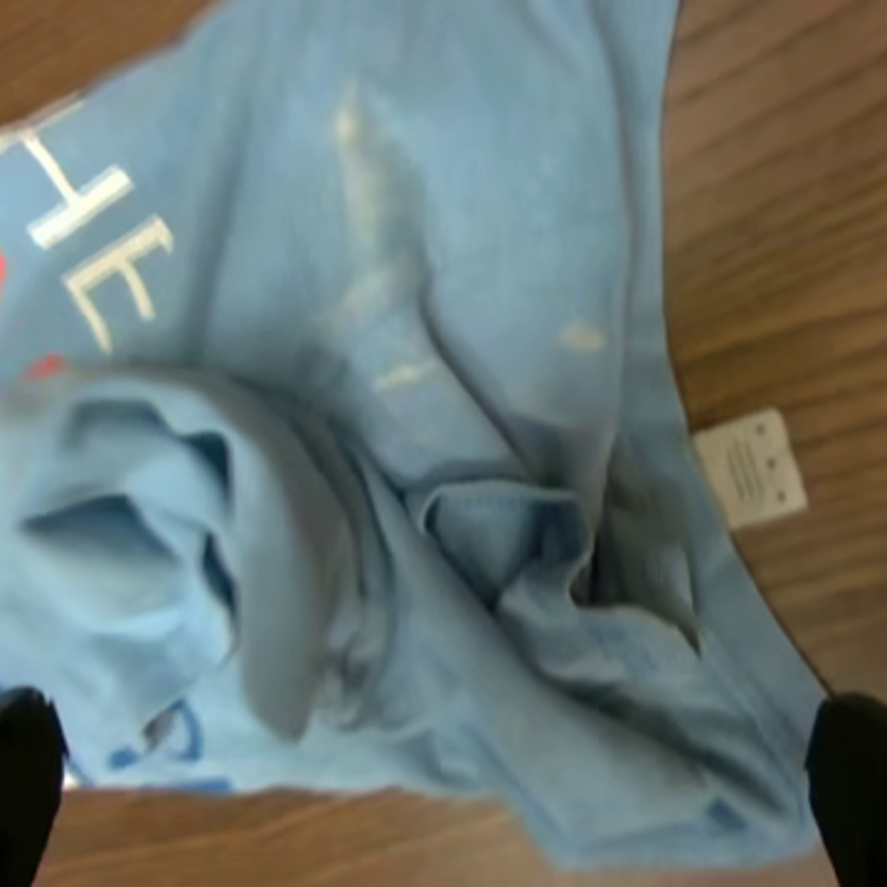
how far left-right is the blue fabric near 338,553 relative to the hand
That's 2 cm to the left.
Approach-axis distance from fingertips to the blue fabric near 338,553, please.
Still 7 cm.
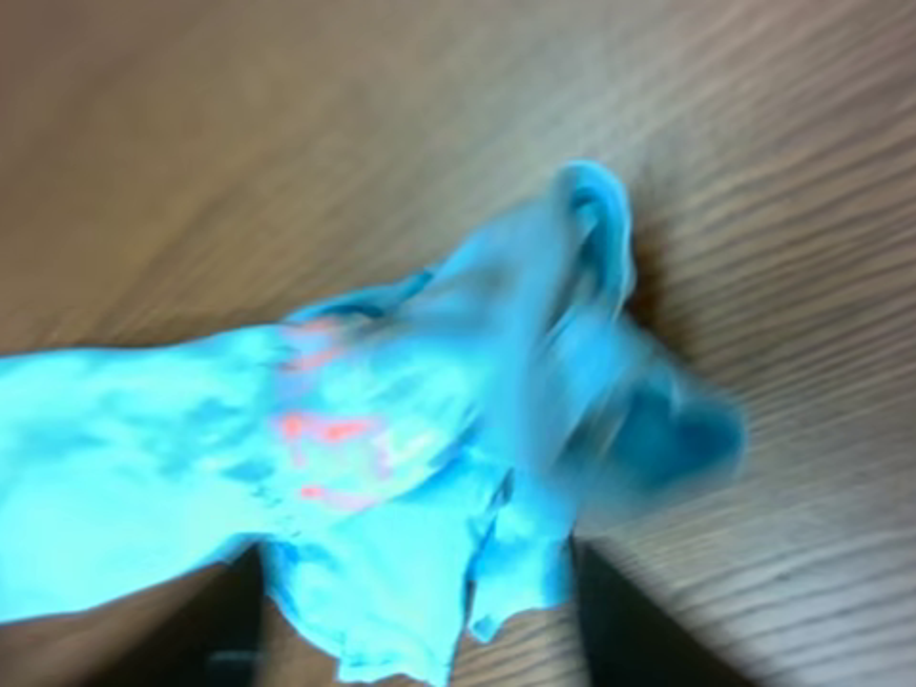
how far left-right is the stitched blue fabric near 52,506 relative to the hand
That's 25 cm to the left.
Approach-axis distance from fingertips to the stitched blue fabric near 52,506, please.
Still 26 cm.
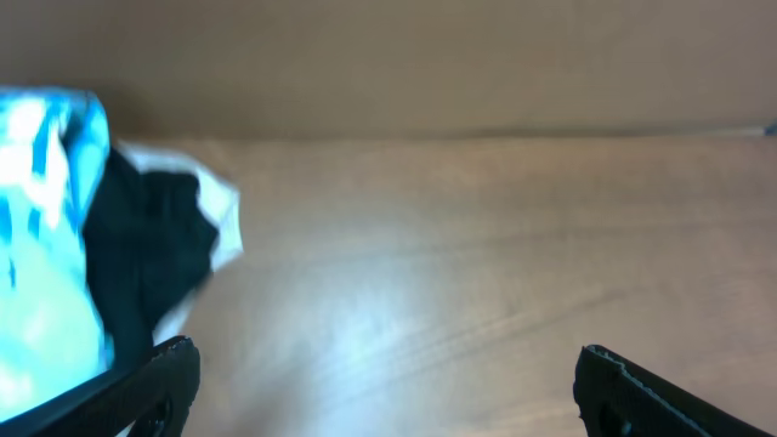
how far left-right is the blue fabric near 55,145 relative to the hand
That's 21 cm to the left.
Approach-axis distance from fingertips to the blue fabric near 55,145, please.
Still 17 cm.
